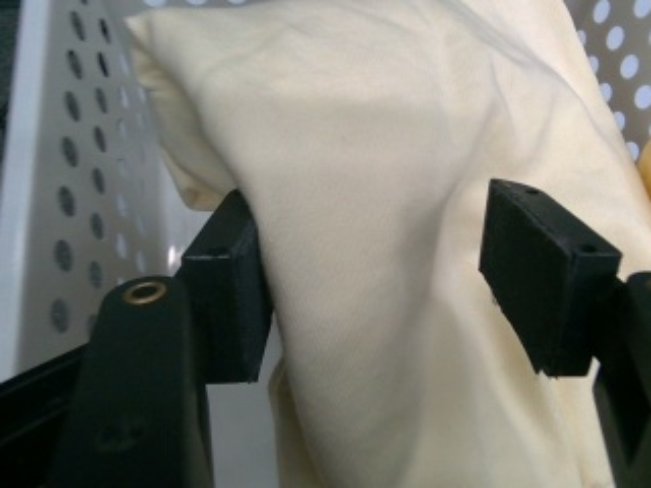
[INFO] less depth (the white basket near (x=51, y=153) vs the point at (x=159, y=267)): white basket near (x=51, y=153)
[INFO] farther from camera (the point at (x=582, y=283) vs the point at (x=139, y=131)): point at (x=139, y=131)
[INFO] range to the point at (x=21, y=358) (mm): 92
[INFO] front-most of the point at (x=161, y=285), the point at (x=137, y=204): point at (x=161, y=285)
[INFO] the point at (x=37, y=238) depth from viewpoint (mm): 103
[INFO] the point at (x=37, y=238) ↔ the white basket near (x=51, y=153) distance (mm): 24
